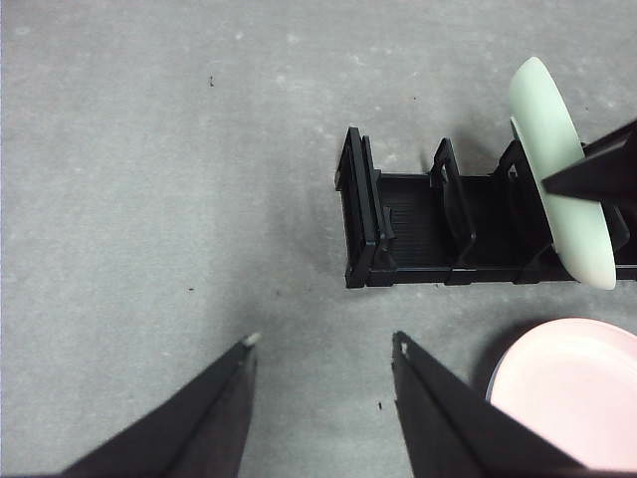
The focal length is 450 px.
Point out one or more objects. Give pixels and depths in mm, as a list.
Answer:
- green plate (547, 123): 304 mm
- pink plate (577, 389): 382 mm

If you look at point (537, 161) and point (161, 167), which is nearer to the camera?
point (537, 161)

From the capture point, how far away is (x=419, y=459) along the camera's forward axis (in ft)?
0.32

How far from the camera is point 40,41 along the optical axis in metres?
0.51

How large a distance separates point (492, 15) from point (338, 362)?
552 millimetres

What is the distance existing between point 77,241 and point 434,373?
1.252 feet

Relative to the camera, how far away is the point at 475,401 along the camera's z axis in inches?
3.35

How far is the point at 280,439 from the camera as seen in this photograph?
336 mm

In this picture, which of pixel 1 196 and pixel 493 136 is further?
pixel 493 136

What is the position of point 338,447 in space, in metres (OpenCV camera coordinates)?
(0.009, 0.156, 0.339)

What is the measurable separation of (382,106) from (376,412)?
1.113ft

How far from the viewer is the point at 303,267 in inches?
16.08

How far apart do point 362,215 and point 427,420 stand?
0.26 m

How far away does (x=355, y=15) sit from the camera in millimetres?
605

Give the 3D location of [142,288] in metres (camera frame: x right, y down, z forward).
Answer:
(-0.154, 0.041, 0.380)

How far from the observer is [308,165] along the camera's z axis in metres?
0.47

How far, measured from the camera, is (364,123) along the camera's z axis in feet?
1.67

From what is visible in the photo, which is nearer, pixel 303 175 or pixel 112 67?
pixel 303 175
